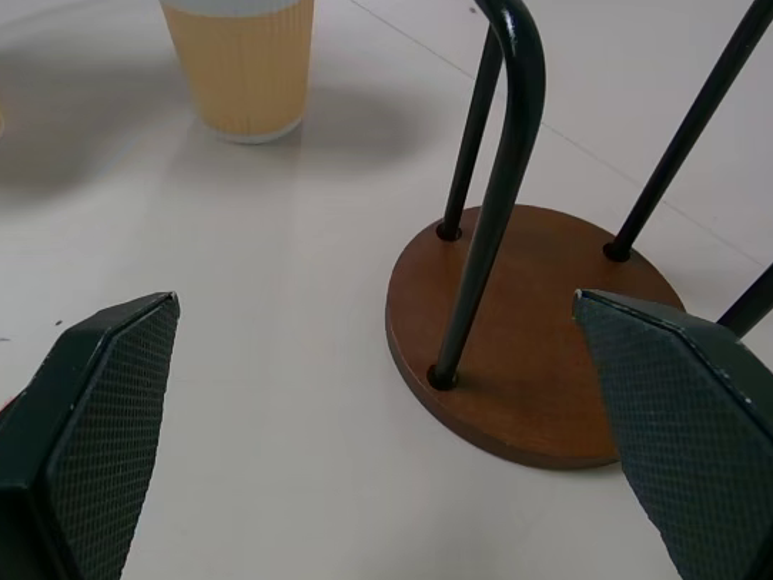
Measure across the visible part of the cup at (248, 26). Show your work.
Actual size ~ 6.1 cm
Opposite edges: (169, 26), (311, 26)
Apparent size = 311 - 169 = 142 px
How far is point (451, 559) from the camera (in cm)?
15.6
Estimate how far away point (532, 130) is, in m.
0.11
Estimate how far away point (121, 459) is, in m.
0.07
